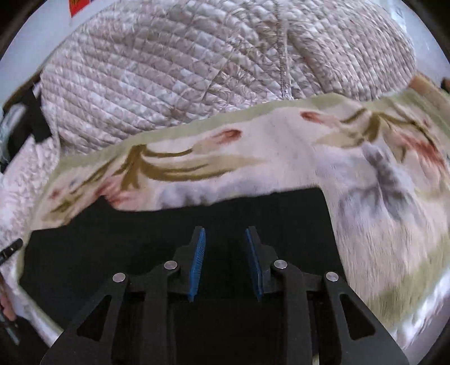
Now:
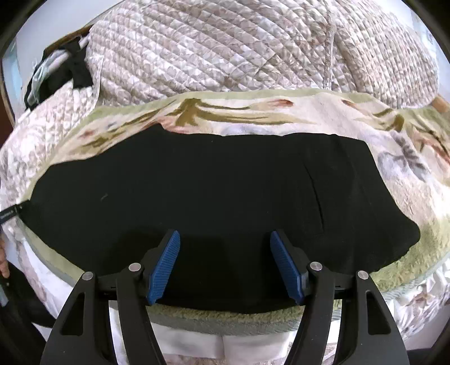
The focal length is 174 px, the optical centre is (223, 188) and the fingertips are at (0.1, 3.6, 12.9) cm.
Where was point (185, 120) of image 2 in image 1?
[129, 179]
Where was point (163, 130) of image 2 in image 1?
[106, 206]
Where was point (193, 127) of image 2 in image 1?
[136, 190]
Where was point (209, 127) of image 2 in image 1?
[150, 190]
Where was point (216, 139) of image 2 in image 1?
[148, 217]
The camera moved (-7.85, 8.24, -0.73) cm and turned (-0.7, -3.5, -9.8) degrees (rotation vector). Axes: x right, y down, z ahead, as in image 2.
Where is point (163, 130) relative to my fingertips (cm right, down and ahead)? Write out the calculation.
Same point in image 1: (106, 206)
Lens distortion: too large to triangulate
Depth by eye ≈ 24.3 cm
Right of the camera ≈ -9.2 cm
Down from the camera ≈ -8.9 cm
From the fingertips = (right, down, depth) - fingertips = (-9.2, -8.9, 24.3) - (0.1, 3.6, 12.9) = (-9.3, -12.5, 11.4) cm
Between the fingers? no
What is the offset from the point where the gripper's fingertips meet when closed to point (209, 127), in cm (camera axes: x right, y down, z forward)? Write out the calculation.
Same point in image 1: (150, 190)
Lens distortion: small
With the camera's turn undone = (150, 190) rotated by (0.7, 3.5, 9.8) degrees = (163, 177)
Shift in y = 177 - 127 = 50 px
Pixels from centre = 177 - 188 = -11 px
Depth = (focal length × move down - pixels from centre × move ahead) / shift = (174 × 8.24 - (-11) × (-0.73)) / 50 = (1433.76 - 8.03) / 50 = 1425.73 / 50 = 28.5 cm
Right of the camera ≈ -2.4 cm
Down from the camera ≈ -10.4 cm
From the fingertips = (right, down, depth) - fingertips = (-2.4, -10.4, 28.5) - (0.1, 3.6, 12.9) = (-2.5, -14.0, 15.6) cm
Between the fingers? no
